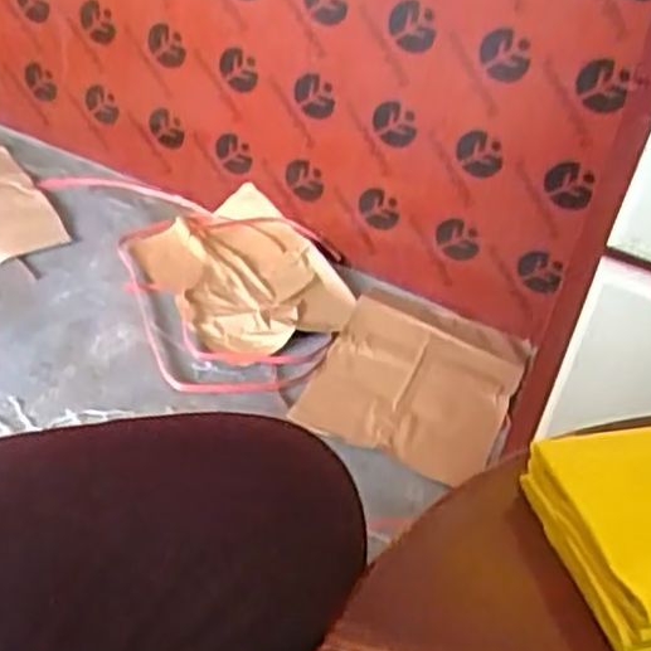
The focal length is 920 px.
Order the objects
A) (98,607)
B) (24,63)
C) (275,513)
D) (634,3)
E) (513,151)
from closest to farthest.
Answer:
(98,607) < (275,513) < (634,3) < (513,151) < (24,63)

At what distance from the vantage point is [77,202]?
5.347ft

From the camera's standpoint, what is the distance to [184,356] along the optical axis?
4.488 ft

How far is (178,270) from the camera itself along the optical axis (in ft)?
5.04

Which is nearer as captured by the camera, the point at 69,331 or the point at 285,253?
the point at 69,331

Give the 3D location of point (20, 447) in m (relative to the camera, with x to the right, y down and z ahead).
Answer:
(-0.145, 0.058, 0.435)

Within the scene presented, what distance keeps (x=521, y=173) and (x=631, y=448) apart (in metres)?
0.85

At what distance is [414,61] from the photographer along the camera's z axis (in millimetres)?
1316

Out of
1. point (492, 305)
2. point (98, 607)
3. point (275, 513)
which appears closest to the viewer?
point (98, 607)

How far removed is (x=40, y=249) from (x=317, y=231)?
0.46 metres

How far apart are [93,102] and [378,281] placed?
607mm

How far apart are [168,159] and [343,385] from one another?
0.58m

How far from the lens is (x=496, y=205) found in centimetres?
137.1

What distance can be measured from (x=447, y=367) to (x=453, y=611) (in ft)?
3.00

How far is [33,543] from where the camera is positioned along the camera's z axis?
1.322 feet

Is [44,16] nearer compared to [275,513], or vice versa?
[275,513]

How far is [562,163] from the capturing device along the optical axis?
1300 mm

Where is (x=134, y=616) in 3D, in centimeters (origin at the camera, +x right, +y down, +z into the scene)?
(-8.3, 12.6, 39.4)

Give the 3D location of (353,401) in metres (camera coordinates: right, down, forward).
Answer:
(0.040, 0.108, 1.318)

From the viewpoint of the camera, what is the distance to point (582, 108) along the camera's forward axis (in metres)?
1.24

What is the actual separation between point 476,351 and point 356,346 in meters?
0.18

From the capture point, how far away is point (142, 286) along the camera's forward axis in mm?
1461

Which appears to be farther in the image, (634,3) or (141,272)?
(141,272)
